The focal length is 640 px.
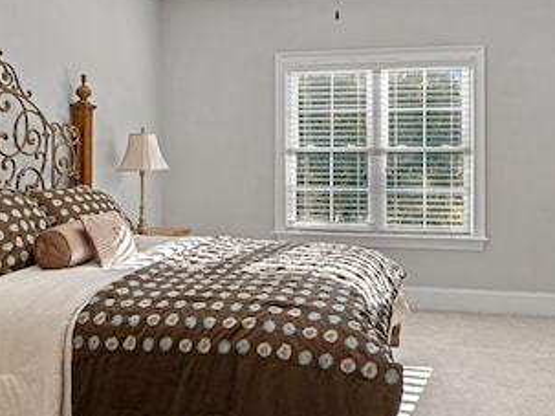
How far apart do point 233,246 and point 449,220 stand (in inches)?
91.5

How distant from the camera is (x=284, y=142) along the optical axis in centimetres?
564

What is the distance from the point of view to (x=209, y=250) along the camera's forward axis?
3.61 metres

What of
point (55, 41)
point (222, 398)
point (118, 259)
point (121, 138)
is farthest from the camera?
point (121, 138)

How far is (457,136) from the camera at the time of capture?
17.1 feet

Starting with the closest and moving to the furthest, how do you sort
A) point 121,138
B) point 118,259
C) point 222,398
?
point 222,398 → point 118,259 → point 121,138

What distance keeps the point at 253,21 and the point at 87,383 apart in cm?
397

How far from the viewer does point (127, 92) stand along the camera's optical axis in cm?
526

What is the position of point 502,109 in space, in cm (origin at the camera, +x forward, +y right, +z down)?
(507, 183, -80)

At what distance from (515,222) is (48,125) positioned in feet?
11.7

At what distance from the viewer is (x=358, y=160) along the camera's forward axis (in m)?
5.50

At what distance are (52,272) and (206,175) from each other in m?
2.93

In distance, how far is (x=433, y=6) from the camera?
16.8ft

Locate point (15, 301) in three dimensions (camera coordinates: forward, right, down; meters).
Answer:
(2.58, -1.00, 0.35)

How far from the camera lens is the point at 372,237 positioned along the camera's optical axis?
17.9ft

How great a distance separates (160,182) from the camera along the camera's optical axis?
5.92 m

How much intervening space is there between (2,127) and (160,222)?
7.57ft

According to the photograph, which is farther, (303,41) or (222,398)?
(303,41)

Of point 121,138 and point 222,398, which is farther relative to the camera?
point 121,138

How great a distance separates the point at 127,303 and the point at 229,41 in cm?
368

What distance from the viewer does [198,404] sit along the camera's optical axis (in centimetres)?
226

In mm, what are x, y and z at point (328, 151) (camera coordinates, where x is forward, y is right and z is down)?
(5558, 449, -500)
